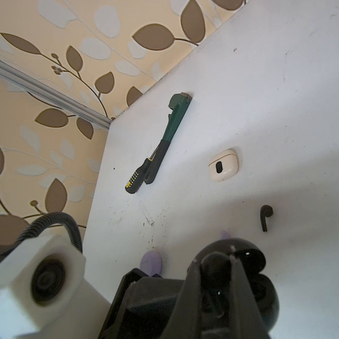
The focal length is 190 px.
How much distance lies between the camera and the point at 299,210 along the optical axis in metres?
0.206

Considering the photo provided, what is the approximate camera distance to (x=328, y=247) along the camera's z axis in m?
0.173

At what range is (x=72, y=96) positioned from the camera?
81.4 cm

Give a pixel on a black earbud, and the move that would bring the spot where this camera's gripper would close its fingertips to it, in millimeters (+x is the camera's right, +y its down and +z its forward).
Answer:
(216, 268), offset (0, -5, -7)

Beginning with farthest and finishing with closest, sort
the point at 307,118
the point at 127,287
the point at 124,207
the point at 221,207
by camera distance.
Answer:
the point at 124,207 → the point at 221,207 → the point at 307,118 → the point at 127,287

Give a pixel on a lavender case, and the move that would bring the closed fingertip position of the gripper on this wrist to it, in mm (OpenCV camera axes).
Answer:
(152, 262), offset (-48, 108, 270)

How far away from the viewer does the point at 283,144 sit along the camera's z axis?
0.246 metres

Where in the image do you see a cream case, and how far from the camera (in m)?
(223,164), 0.295 m

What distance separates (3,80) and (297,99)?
0.873m

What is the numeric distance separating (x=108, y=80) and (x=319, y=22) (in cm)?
64.7

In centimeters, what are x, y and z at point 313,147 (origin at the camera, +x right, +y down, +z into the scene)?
(18.8, -2.7, 21.2)

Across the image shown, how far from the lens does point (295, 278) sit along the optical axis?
0.191m

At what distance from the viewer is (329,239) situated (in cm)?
17.5

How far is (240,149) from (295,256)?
0.170m

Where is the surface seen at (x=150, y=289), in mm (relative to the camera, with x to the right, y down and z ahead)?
(-11, 79, 142)

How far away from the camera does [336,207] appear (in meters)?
0.177

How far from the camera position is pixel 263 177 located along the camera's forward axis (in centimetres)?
25.6

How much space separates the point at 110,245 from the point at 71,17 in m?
0.564

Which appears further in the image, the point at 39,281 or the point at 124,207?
the point at 124,207

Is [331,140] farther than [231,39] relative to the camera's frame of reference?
No
